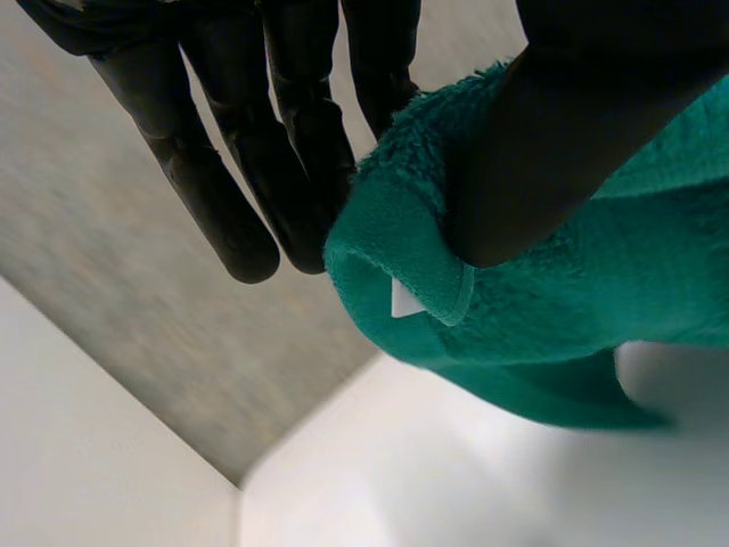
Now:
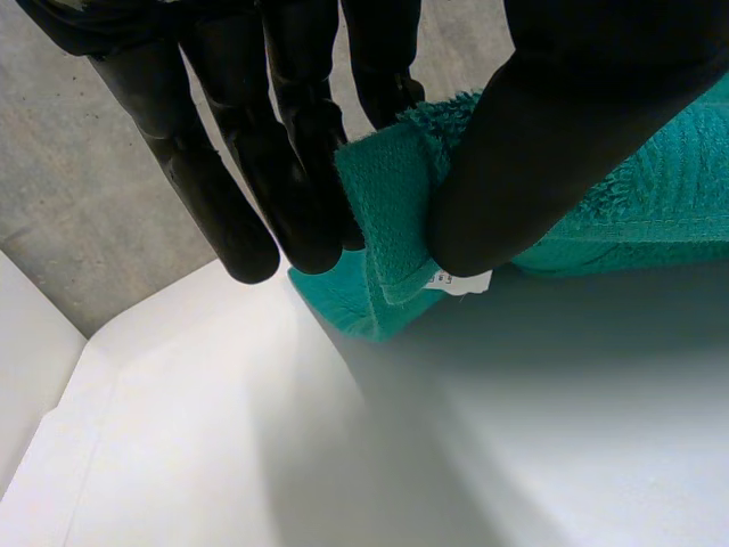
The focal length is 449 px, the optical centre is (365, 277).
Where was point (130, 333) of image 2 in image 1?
[274, 482]
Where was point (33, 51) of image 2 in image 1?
[181, 287]
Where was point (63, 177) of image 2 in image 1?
[207, 367]
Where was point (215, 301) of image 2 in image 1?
[337, 448]
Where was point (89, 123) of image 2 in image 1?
[220, 325]
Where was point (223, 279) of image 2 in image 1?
[337, 425]
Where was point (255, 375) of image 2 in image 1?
[389, 519]
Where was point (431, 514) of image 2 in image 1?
out of view
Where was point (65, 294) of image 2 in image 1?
[217, 455]
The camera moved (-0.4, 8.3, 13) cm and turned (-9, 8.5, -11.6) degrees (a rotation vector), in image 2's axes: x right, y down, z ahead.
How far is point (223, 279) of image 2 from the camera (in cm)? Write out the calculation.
In image 1: (337, 425)
Lens distortion: small
Without the rotation = (337, 425) rotated by (9, -8.5, 11.6) degrees = (250, 338)
Parallax in y = 338 − 279 = 59 px
Pixels from centre = 338 − 277 = 61 px
Depth = (focal length × move down − pixels from centre × move ahead) / parallax = (449 × 8.3 − 61 × 13) / 59 = (3726.7 − 793) / 59 = 2933.7 / 59 = 49.7 cm
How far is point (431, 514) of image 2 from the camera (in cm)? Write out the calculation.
In image 1: out of view, so can't triangulate
Depth by eye ≈ 17.3 cm
